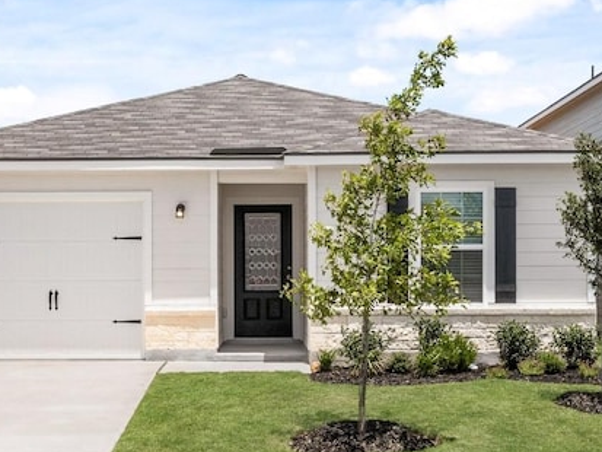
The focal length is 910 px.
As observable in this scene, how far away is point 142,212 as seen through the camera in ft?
43.5

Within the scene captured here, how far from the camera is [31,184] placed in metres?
13.3

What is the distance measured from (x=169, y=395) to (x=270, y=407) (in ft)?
4.49

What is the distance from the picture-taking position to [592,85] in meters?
21.9

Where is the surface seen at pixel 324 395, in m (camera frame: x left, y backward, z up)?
(-0.26, -10.42, -1.93)

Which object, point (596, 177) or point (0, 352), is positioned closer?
point (596, 177)

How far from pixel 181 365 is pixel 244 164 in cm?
299

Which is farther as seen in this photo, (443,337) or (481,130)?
(481,130)

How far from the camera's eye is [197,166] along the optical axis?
512 inches

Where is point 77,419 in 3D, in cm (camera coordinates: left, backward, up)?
(236, -951, -204)

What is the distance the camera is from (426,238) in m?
8.19

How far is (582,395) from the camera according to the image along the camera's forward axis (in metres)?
10.2

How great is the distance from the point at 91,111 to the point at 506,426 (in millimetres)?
9248

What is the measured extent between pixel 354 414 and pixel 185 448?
2.00m

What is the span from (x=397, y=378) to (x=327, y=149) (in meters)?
3.30

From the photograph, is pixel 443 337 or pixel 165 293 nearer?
pixel 443 337

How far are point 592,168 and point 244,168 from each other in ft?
16.3

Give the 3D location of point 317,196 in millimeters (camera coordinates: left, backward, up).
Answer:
(-221, -12793, 417)

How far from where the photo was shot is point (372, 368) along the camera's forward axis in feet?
39.4

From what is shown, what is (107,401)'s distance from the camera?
34.0ft

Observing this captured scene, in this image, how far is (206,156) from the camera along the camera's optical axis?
13056mm
